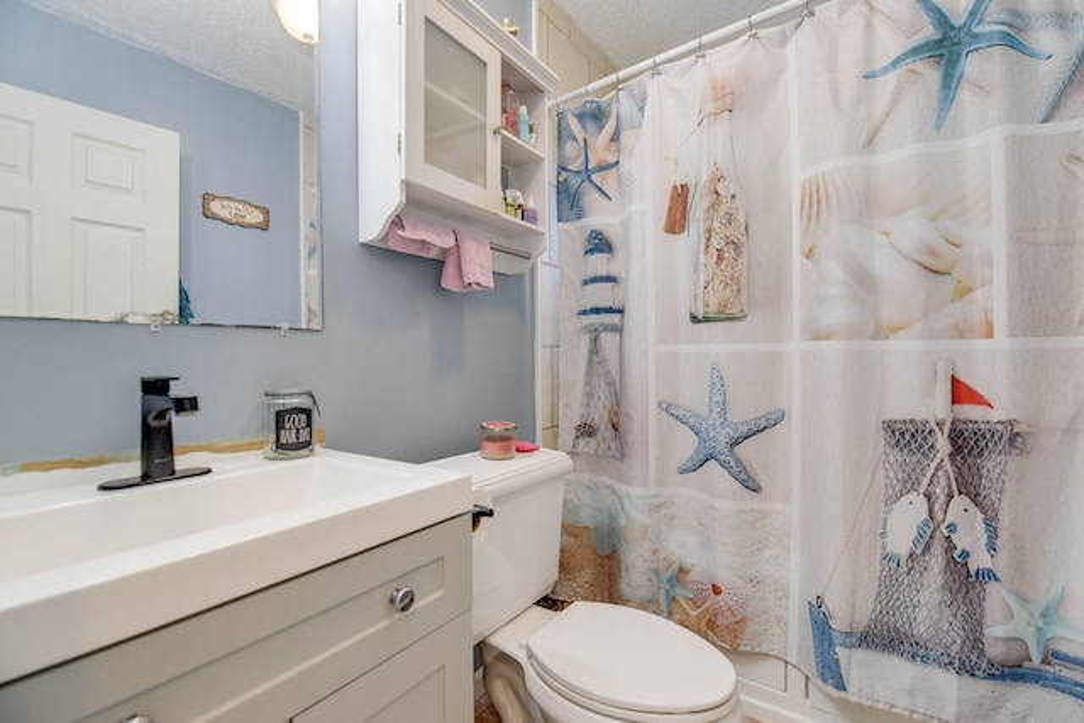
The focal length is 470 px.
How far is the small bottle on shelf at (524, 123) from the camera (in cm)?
135.3
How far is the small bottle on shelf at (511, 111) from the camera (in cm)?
136.8
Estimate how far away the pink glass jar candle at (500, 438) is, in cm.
120.2
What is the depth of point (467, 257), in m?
1.198
